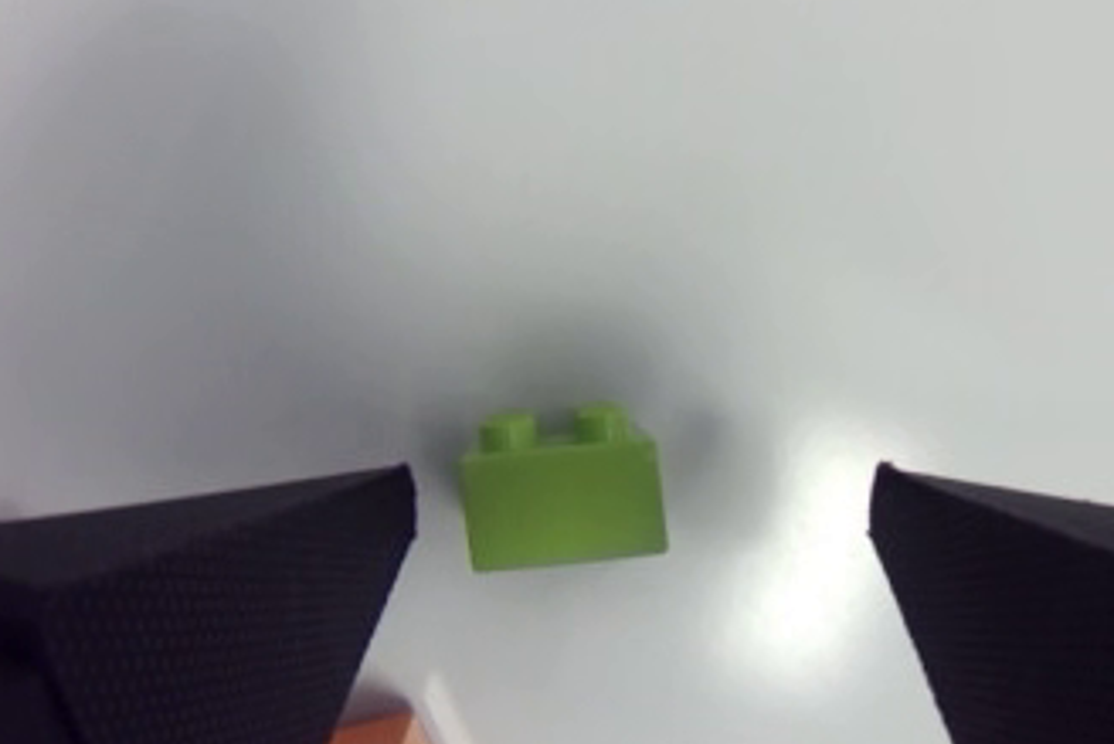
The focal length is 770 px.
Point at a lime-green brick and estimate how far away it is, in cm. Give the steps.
Location: (565, 487)
Endpoints: (461, 497), (660, 475)
Size in pixels = sqrt((660 - 461)**2 + (497 - 475)**2) = 200 px
Real size ~ 3.1 cm
Distance = focal length * real size / size in pixels = 770 * 3.1 / 200 = 11.9 cm
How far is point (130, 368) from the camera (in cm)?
13.8
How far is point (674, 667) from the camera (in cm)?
14.6
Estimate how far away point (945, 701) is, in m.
0.08
